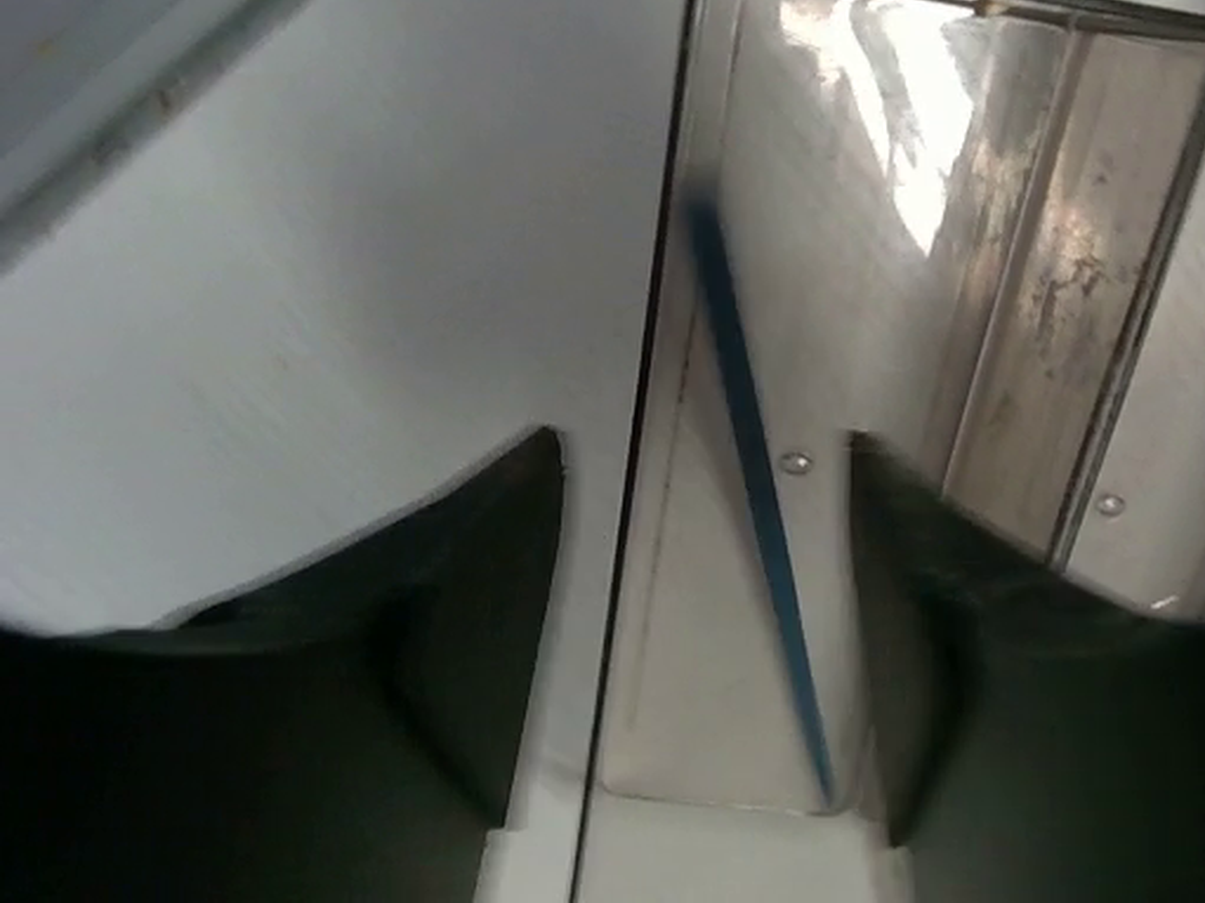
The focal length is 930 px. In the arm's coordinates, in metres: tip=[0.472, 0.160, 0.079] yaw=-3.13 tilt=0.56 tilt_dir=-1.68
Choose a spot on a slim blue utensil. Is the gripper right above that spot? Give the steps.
Slim blue utensil: at (762, 479)
Spot straight below the gripper: (695, 330)
Gap right in the picture ≈ 0.016 m
Gap up in the picture ≈ -0.038 m
Picture right, in the arm's axes = (cos(yaw), sin(yaw)) = (cos(-3.13), sin(-3.13)) = (-1.000, -0.012)
Picture up, in the arm's axes = (-sin(yaw), cos(yaw)) = (0.012, -1.000)
Move = gap right · picture right + gap up · picture up = 0.016 · (-1.000, -0.012) + (-0.038) · (0.012, -1.000) = (-0.016, 0.038) m
Target = tip + move = (0.472, 0.160) + (-0.016, 0.038) = (0.456, 0.198) m
Length of the move = √((-0.016)² + 0.038²) = 0.041 m
Lined up (within 0.02 m)? 0.041 ≥ 0.02, so no
